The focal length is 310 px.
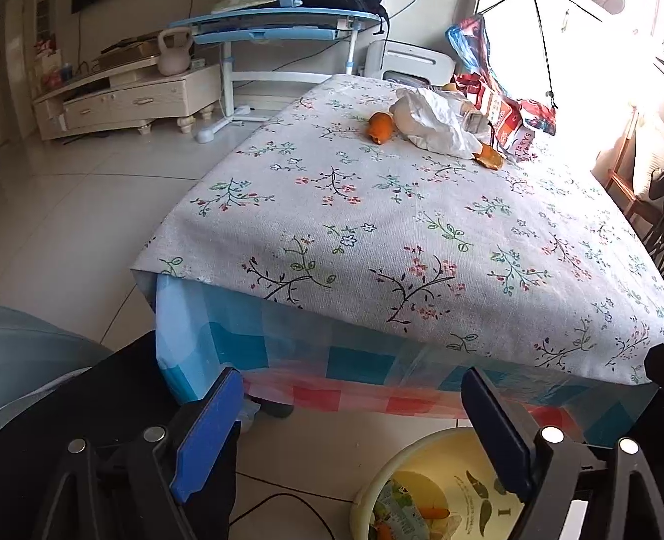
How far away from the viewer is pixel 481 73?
908mm

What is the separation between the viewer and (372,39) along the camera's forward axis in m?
0.968

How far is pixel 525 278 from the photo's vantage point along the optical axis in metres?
0.171

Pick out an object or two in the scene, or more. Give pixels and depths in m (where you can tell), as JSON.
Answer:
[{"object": "cable", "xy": [313, 510]}, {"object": "white plastic bag", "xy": [432, 120], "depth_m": 0.255}]

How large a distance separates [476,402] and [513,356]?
109 millimetres

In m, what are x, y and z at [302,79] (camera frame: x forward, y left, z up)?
(1.158, 0.138, 0.838)

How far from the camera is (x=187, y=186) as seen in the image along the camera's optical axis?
97.5cm

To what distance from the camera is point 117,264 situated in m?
0.716

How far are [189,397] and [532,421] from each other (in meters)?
0.244

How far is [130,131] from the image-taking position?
1.340 meters

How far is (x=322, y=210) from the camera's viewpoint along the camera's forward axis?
0.640ft

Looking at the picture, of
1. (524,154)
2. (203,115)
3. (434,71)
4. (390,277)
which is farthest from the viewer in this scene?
(203,115)

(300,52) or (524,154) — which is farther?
(300,52)

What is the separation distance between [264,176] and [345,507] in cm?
48.8

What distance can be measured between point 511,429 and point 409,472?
17.31 inches

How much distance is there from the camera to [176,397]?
0.220m

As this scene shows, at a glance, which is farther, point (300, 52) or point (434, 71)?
point (300, 52)

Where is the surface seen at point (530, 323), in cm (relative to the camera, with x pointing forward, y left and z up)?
(16.3, -12.5, -3.3)
